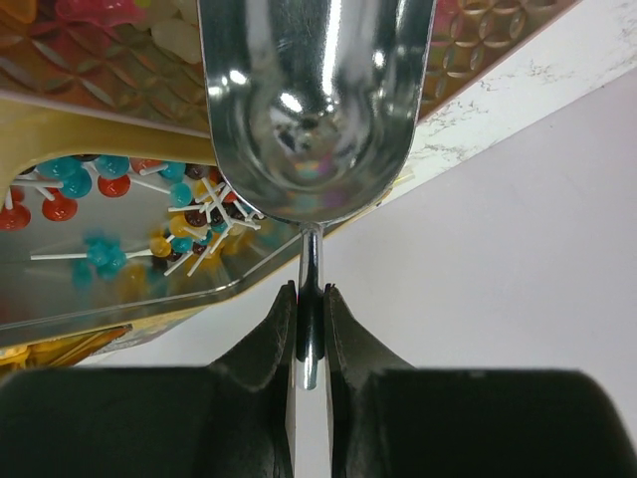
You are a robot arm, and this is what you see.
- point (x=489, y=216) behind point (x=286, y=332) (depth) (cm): 30.8
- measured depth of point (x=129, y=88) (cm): 11.2
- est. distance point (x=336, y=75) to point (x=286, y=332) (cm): 6.7
